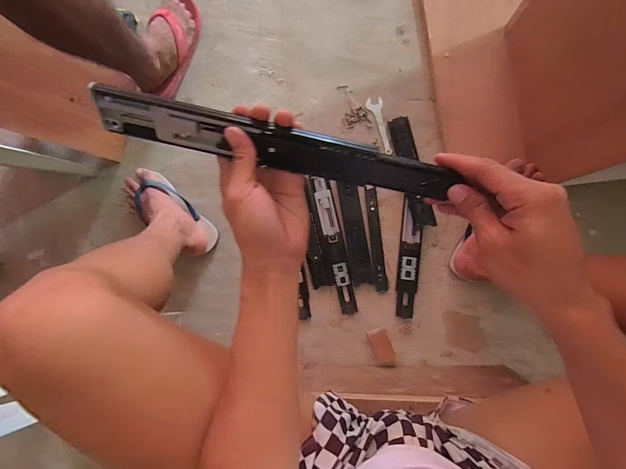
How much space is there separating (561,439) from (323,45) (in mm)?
819

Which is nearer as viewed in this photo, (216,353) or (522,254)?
(522,254)

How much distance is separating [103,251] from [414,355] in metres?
0.60

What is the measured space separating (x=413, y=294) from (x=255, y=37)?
704 millimetres

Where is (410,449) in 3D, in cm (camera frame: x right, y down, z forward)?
(10.7, 23.6, 33.7)

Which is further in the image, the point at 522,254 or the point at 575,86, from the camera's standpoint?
the point at 575,86

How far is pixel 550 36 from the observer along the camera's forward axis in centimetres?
53.1

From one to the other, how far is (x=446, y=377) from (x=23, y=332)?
24.83 inches

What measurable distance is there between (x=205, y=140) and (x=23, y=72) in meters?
0.54

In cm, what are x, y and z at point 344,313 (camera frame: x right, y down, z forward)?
(6.9, 17.2, 67.0)

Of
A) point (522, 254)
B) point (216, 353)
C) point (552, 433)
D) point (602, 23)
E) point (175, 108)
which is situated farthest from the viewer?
point (602, 23)

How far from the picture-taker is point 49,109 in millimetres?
606

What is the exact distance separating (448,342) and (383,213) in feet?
1.01

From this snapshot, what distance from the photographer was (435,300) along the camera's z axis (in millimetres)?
651

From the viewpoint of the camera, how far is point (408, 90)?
2.268 feet

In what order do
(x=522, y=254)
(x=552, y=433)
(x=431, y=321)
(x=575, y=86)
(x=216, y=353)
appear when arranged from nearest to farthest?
(x=522, y=254) → (x=216, y=353) → (x=552, y=433) → (x=575, y=86) → (x=431, y=321)

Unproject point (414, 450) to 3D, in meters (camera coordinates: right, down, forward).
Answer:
(0.111, 0.236, 0.335)

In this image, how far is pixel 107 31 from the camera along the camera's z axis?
48.1 cm

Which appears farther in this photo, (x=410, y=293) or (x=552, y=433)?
(x=410, y=293)

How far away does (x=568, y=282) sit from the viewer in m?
0.22

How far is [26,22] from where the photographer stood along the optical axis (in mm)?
412

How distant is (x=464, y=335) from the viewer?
0.64 m

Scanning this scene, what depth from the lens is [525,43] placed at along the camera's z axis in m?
0.58
